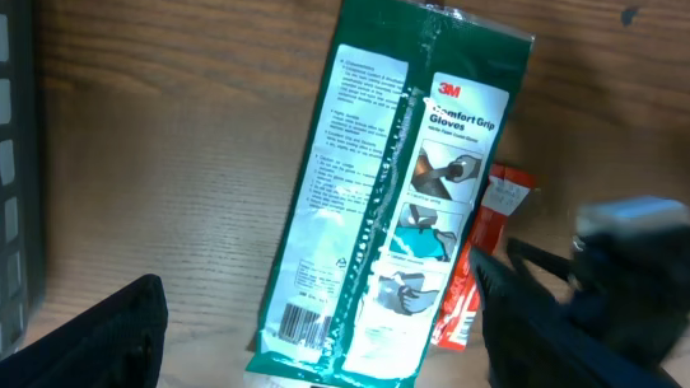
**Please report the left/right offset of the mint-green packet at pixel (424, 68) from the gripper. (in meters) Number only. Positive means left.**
-0.068

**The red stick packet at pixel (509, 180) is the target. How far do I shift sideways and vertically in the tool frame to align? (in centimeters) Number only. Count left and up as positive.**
-13.8, -7.9

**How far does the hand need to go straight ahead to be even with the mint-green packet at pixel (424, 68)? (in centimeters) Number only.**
21.8

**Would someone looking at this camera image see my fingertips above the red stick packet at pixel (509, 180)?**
no

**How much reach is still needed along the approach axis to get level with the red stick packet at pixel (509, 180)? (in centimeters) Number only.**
20.3

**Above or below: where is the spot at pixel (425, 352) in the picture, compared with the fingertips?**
below

